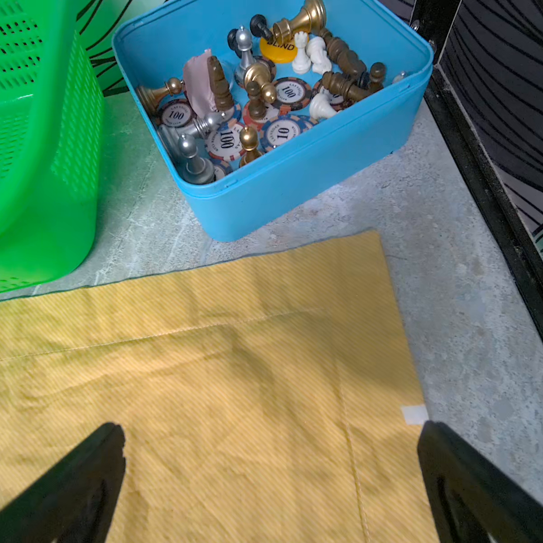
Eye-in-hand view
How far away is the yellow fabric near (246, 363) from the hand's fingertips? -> approx 3.8 inches
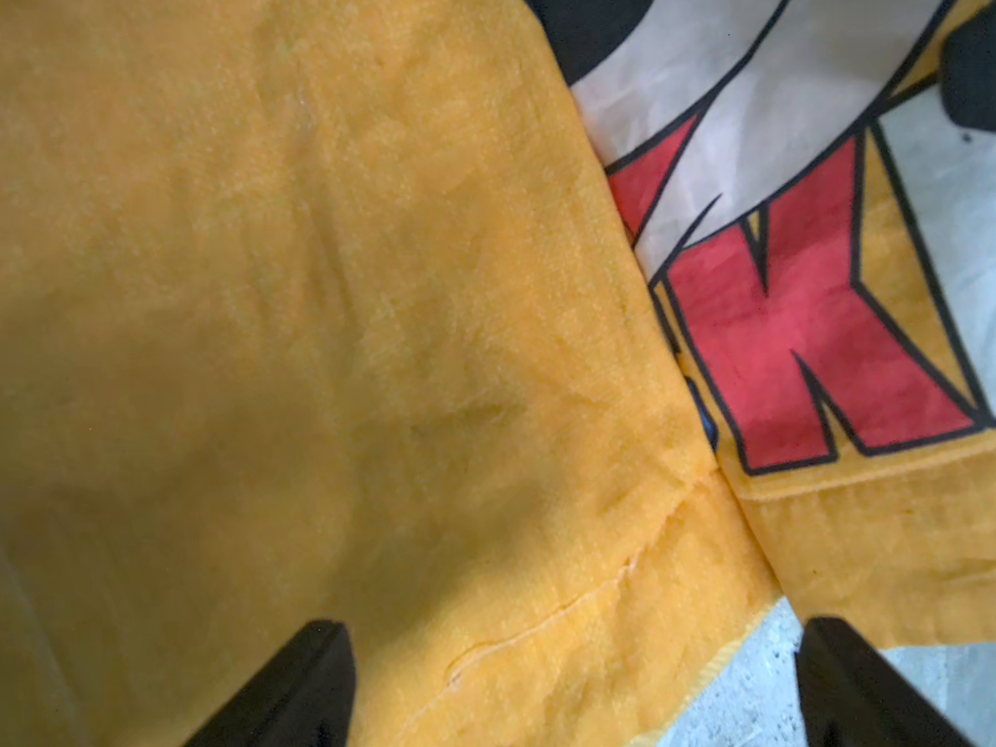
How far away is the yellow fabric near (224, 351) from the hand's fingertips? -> approx 3.7 inches
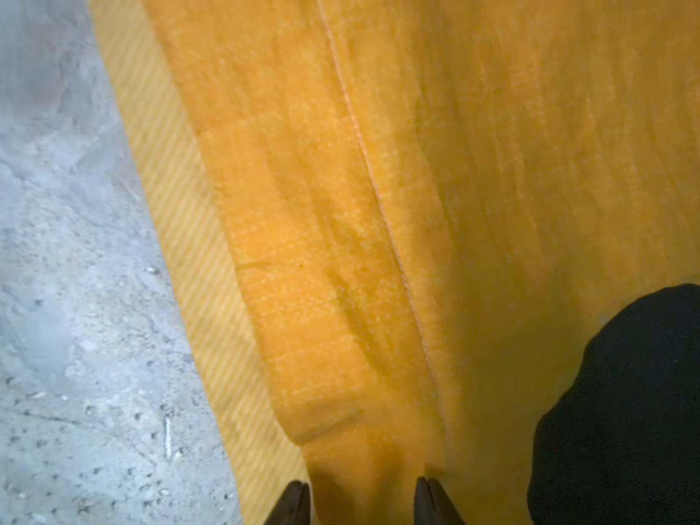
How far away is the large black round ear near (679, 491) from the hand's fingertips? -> approx 5.2 inches
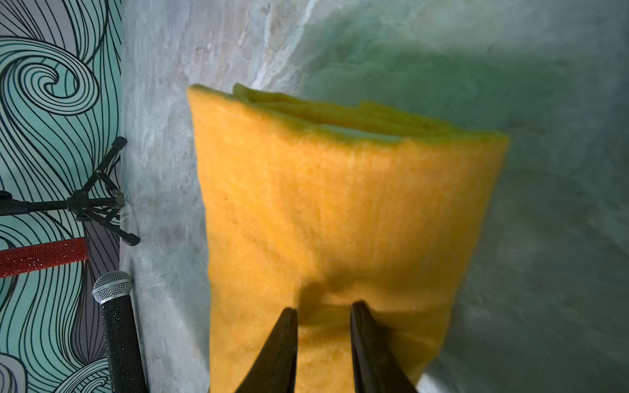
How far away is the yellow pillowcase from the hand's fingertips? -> approx 1.3 inches
